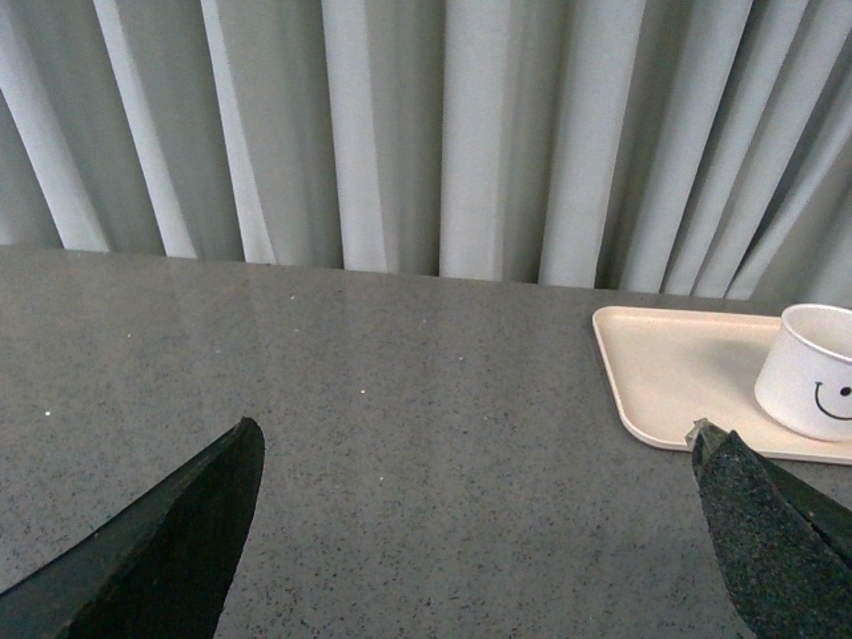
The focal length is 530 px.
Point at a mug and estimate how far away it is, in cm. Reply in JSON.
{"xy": [803, 386], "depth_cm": 41.1}
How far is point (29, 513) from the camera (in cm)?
37.1
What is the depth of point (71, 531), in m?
0.358
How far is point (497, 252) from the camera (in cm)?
67.6
